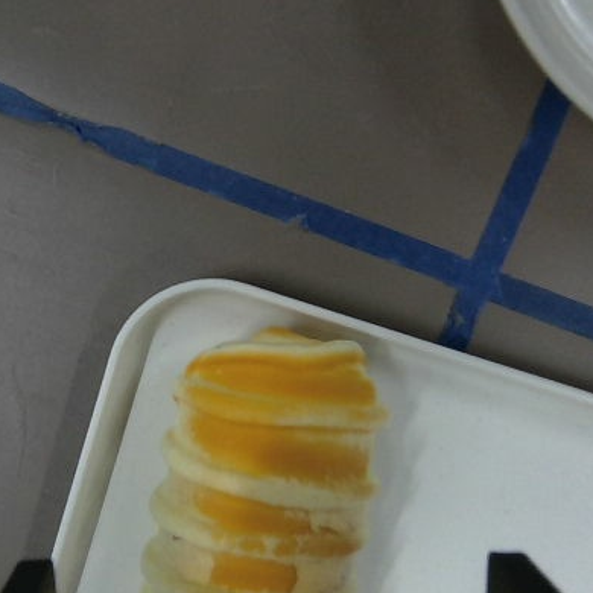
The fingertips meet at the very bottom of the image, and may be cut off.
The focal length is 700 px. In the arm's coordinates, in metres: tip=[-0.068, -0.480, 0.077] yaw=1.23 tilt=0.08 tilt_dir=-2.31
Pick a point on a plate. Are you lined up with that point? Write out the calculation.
Plate: pixel (501, 456)
Going straight down, the gripper lands at: (268, 514)
Offset right in the picture ≈ 0.078 m
Offset up in the picture ≈ 0.005 m
Picture right, in the arm's axes = (cos(yaw), sin(yaw)) = (cos(1.23), sin(1.23)) = (0.334, 0.942)
Picture up, in the arm's axes = (-sin(yaw), cos(yaw)) = (-0.942, 0.334)
Move = offset right · picture right + offset up · picture up = 0.078 · (0.334, 0.942) + 0.005 · (-0.942, 0.334) = (0.021, 0.075) m
New position = tip + move = (-0.068, -0.480) + (0.021, 0.075) = (-0.047, -0.405) m
Length of the move = √(0.021² + 0.075²) = 0.078 m
Lined up (within 0.02 m)? 0.078 ≥ 0.02, so no
